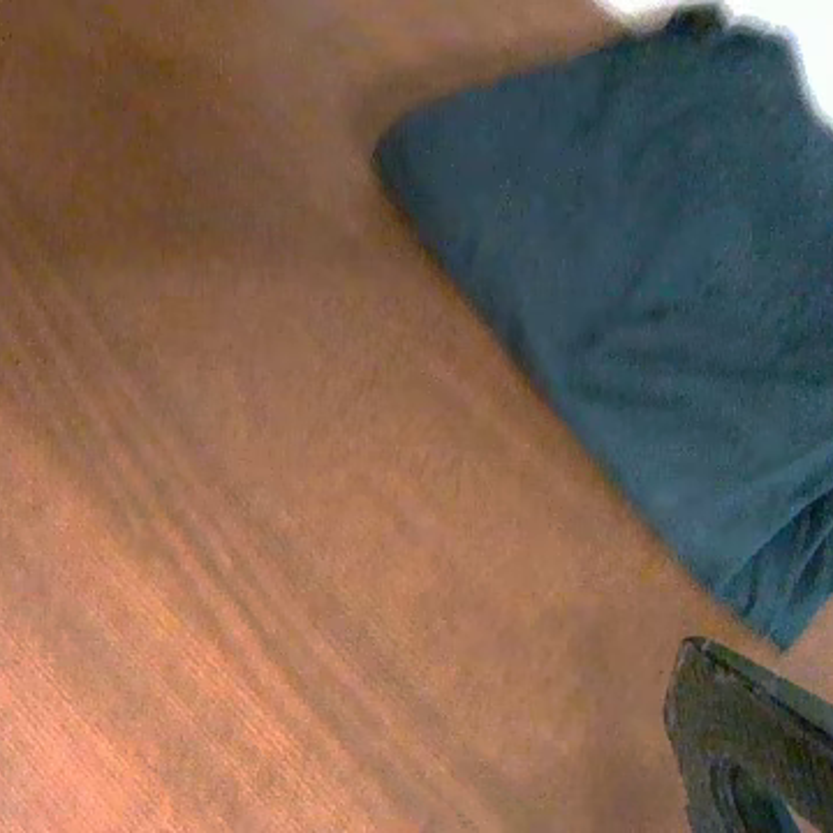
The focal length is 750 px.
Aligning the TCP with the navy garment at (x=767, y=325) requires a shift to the right.
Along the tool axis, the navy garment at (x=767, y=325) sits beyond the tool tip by 23.5 centimetres.
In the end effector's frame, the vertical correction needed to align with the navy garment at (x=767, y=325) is 3.3 centimetres down.
